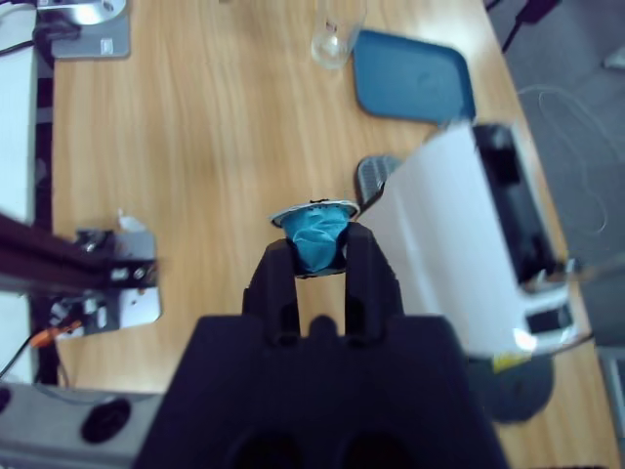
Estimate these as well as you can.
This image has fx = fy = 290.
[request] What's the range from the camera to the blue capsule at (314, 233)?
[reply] 10.9 cm
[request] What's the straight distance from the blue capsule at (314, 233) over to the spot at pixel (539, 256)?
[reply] 22.4 cm
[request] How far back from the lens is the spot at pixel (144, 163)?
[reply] 38.1 cm
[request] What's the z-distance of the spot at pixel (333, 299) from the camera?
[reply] 41.0 cm
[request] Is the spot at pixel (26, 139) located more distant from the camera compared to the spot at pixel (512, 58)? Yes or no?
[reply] no
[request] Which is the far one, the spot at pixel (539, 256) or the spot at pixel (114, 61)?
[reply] the spot at pixel (114, 61)
